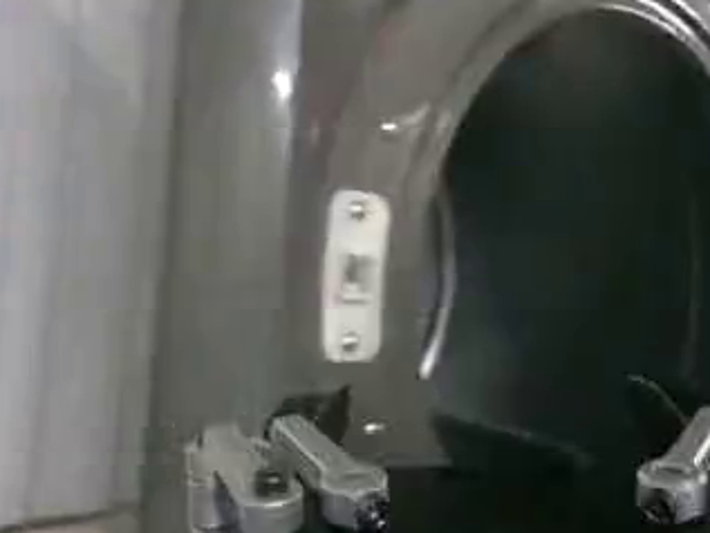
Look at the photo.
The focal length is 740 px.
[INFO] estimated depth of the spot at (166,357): 34.2 centimetres
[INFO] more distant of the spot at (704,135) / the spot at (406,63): the spot at (704,135)
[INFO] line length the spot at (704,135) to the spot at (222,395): 44.8 centimetres
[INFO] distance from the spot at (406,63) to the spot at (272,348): 16.2 centimetres
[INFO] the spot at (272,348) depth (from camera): 34.4 centimetres
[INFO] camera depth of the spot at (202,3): 34.7 centimetres
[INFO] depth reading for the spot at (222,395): 34.1 centimetres
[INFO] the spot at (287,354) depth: 35.2 centimetres
